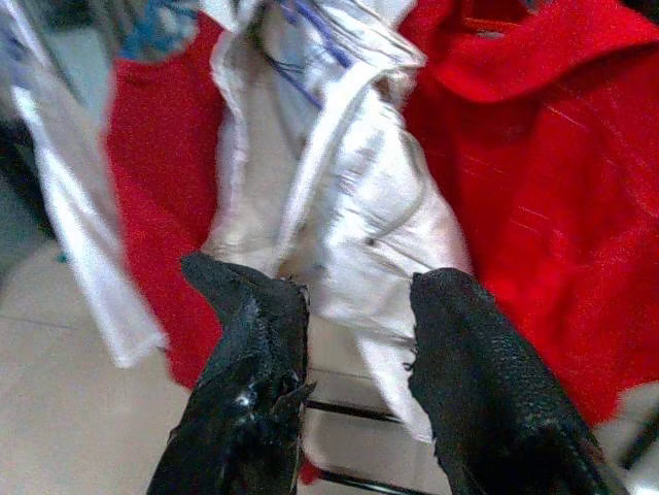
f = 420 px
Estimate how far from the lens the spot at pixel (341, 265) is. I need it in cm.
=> ~35.7 cm
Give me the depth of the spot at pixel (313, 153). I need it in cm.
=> ~29.6 cm
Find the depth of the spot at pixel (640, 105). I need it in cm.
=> ~25.5 cm
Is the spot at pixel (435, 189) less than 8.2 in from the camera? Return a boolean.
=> false
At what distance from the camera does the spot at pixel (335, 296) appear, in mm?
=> ~398 mm
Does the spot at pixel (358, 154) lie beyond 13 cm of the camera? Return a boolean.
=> true
